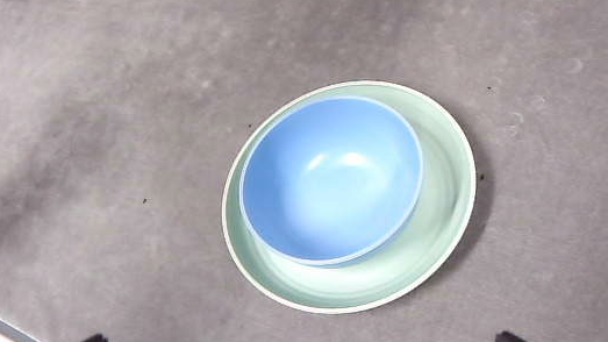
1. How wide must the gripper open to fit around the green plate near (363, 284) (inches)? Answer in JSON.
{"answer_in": 7.9}
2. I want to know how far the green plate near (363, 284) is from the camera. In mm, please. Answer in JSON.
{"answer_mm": 397}
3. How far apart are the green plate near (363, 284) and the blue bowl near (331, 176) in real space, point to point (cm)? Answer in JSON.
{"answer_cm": 10.1}
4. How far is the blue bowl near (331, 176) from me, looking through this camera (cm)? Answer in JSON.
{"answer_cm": 44.4}
